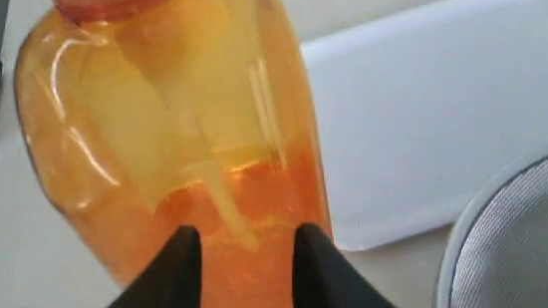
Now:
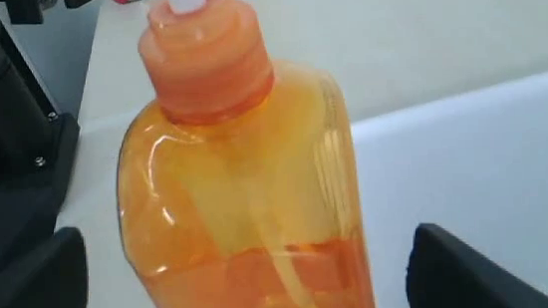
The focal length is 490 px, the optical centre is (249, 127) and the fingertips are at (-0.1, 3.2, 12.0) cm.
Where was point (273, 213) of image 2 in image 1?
[201, 127]
